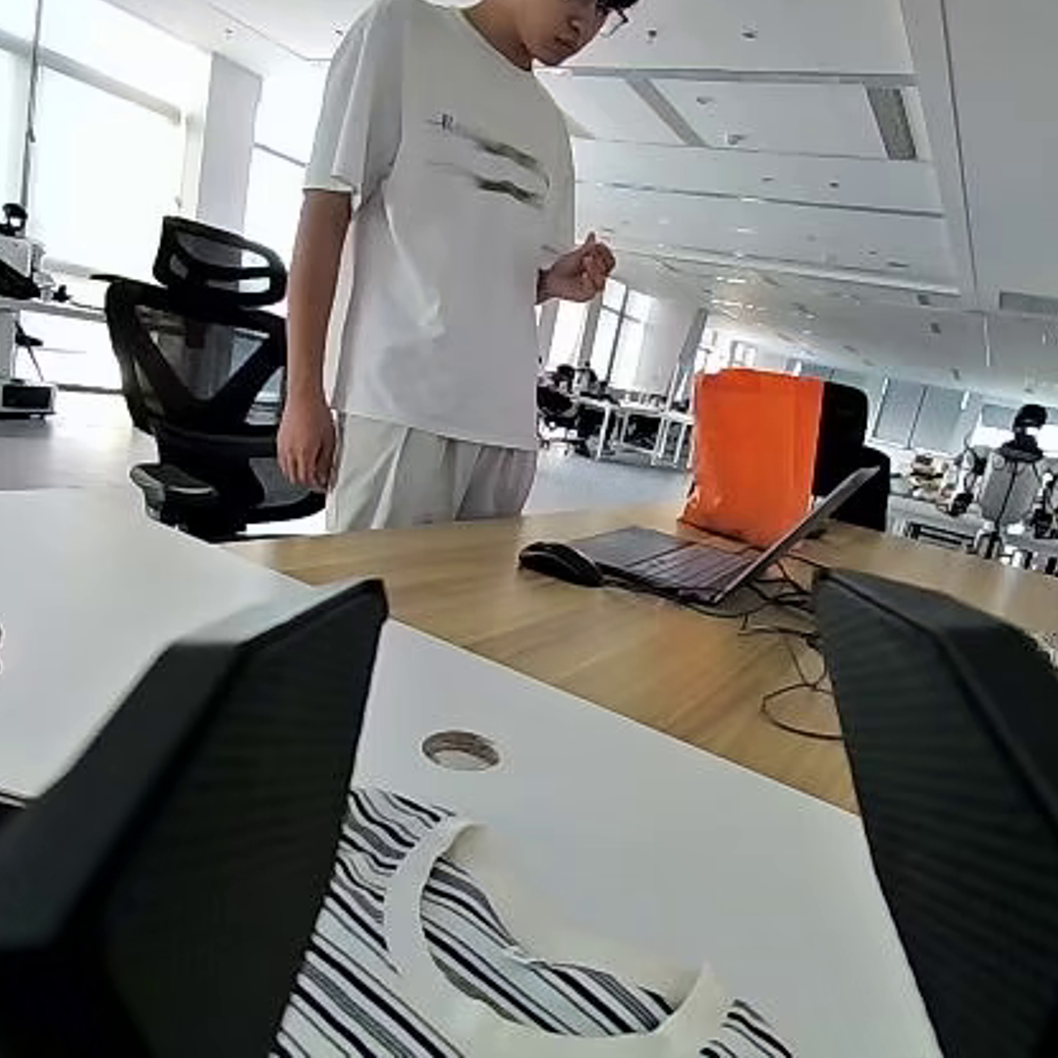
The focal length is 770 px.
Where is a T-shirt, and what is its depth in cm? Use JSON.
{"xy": [441, 136], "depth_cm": 100.2}
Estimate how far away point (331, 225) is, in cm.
96.3
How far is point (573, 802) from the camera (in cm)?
42.7
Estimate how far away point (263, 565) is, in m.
0.704
